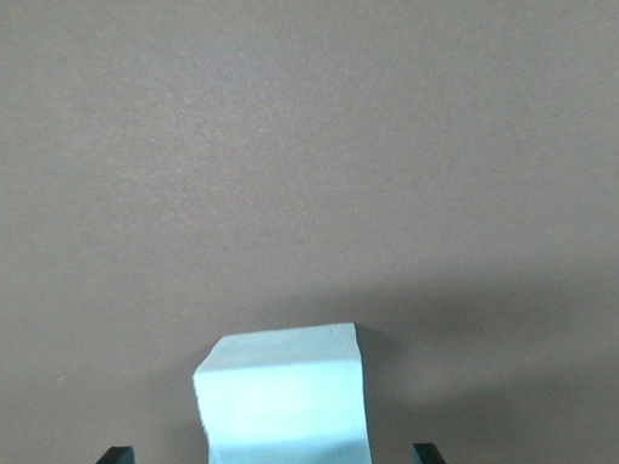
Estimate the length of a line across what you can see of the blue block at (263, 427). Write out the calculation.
Real span ≈ 5.4 cm
Opposite edges: (207, 434), (364, 417)
Apparent span = √((364 - 207)² + (434 - 417)²) = 158 px
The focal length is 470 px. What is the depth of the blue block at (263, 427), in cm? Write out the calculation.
Distance from the camera = focal length × real span / apparent span = 470 × 5.4 / 158 = 16.1 cm
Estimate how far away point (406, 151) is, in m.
0.212
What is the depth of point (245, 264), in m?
0.221
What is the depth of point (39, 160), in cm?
21.8
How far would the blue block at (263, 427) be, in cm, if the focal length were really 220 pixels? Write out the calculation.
Distance from the camera = focal length × real span / apparent span = 220 × 5.4 / 158 = 7.5 cm
